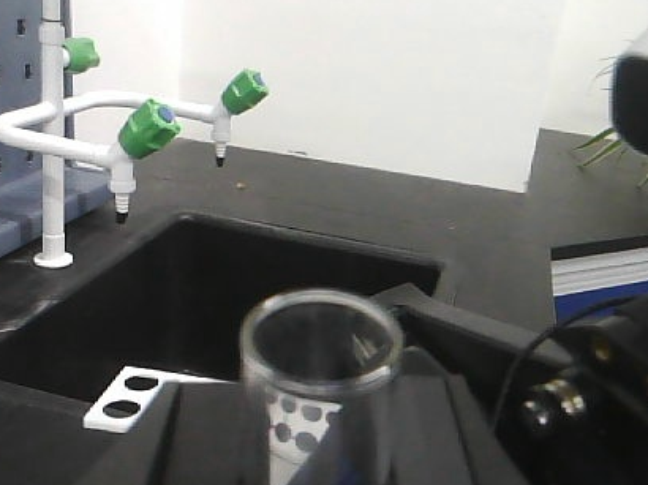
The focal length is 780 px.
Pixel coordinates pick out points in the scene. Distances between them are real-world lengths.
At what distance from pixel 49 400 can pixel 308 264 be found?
485 mm

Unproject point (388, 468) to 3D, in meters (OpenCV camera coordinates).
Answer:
(0.008, 0.028, 0.098)

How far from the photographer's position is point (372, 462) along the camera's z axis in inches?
3.83

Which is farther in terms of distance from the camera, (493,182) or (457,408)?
(493,182)

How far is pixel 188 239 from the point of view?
1.118 m

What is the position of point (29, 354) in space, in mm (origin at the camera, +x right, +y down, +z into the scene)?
(-302, 115, 798)

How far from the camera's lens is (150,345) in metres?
1.086

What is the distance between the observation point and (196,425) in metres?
0.108

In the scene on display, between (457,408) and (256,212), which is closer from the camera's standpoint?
(457,408)

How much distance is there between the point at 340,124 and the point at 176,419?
1.371 m

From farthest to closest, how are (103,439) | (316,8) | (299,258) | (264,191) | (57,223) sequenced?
1. (316,8)
2. (264,191)
3. (299,258)
4. (57,223)
5. (103,439)

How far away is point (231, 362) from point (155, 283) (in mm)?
168

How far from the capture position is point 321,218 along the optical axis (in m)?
1.184

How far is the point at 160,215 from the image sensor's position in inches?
43.59

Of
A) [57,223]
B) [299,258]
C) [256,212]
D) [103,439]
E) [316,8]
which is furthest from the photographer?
[316,8]

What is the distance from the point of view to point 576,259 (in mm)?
1170

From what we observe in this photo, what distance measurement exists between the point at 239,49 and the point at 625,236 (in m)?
0.754

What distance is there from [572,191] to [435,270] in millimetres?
527

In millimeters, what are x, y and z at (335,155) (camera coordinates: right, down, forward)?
(22, -166, 1484)

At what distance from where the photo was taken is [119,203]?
2.404 feet

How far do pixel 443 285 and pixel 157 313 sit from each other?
0.400 m

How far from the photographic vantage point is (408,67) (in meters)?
1.381
